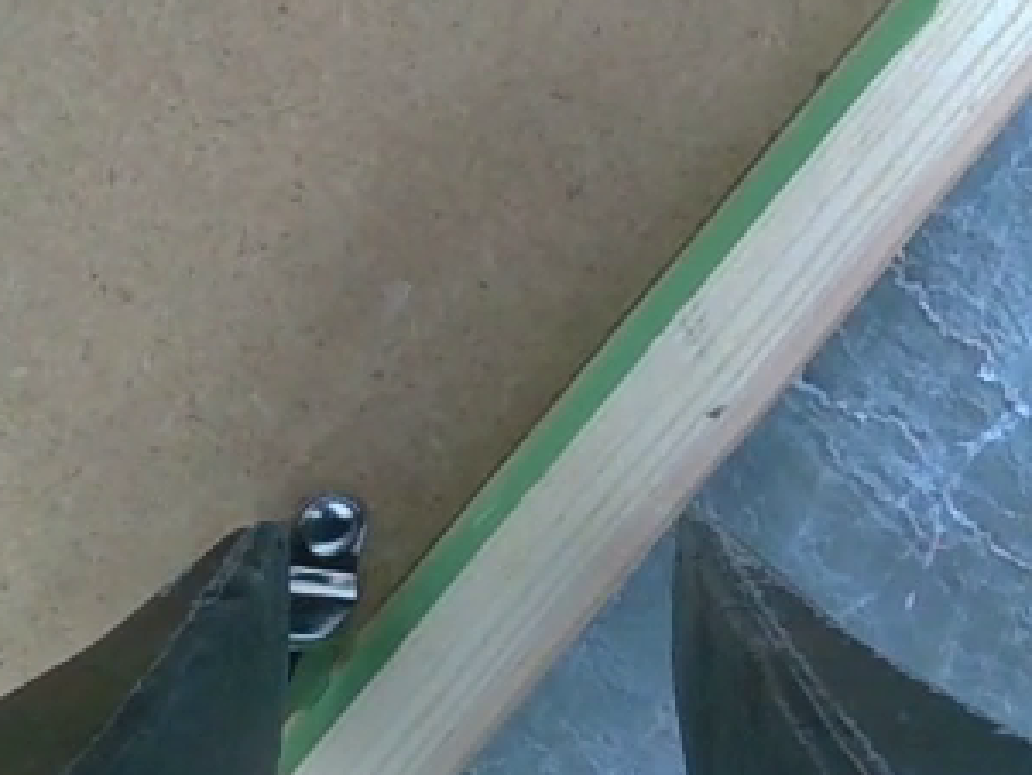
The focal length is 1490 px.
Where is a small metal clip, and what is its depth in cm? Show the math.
Position in the image: (330, 526)
Endpoints: (322, 638), (333, 494)
Span in pixels = √((333 - 322)² + (638 - 494)²) = 144 px
Physical span ≈ 1.6 cm
Depth = focal length × physical span / span in pixels = 1490 × 1.6 / 144 = 16.6 cm
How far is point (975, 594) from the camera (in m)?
0.19
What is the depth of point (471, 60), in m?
0.15
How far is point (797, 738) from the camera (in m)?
0.09
